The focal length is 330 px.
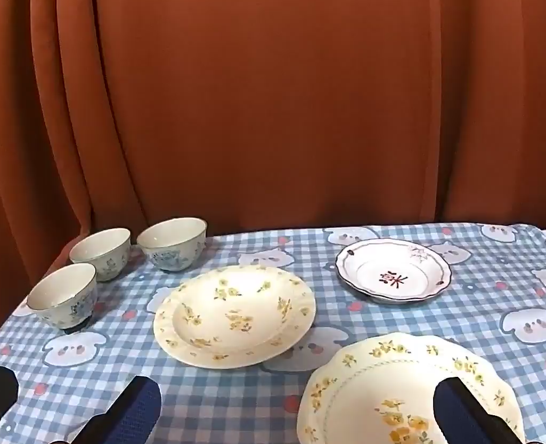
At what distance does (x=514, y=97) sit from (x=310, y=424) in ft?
2.317

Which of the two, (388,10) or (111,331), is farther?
(388,10)

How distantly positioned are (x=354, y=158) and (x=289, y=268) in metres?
0.245

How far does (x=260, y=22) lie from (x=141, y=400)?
58.4 cm

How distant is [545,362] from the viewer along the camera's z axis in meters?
0.281

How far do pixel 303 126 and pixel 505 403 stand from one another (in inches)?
20.73

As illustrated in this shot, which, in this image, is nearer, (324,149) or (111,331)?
(111,331)

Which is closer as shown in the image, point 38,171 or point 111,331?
point 111,331

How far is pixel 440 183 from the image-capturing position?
24.88 inches

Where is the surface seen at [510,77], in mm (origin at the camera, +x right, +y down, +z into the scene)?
(466, -329, 498)

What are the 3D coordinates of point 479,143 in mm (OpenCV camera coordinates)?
(416, -184, 572)

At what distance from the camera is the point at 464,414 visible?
0.071m

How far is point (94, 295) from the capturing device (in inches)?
17.00

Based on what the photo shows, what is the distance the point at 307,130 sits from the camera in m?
0.588

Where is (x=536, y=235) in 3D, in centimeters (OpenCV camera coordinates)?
(60.0, -0.2, 58.0)

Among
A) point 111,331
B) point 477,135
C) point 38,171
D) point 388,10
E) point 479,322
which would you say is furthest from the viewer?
point 38,171

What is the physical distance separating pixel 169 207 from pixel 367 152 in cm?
40.3

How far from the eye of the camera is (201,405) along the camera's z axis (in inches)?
11.72

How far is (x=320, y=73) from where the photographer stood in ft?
1.770

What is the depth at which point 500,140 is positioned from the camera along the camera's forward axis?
1.844 feet

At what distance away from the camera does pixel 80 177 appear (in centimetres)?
58.6

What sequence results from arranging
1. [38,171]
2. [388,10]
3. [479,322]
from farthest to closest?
[38,171], [388,10], [479,322]

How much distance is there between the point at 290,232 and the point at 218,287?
231 millimetres
